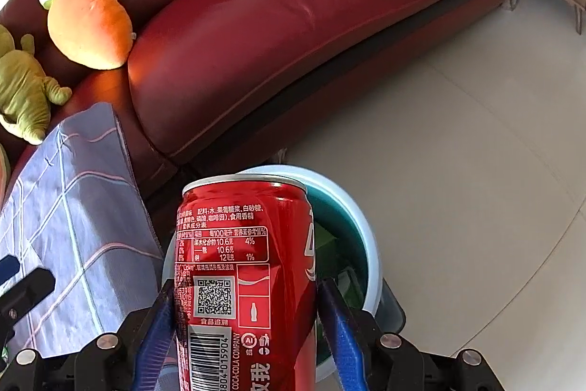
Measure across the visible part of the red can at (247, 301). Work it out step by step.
True size ~ 5.0 cm
Opposite edges: (176, 301), (315, 301)
Size in the image = 315 - 176 = 139 px
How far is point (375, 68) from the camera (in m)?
0.595
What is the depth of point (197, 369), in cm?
8.9
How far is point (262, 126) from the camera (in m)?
0.604
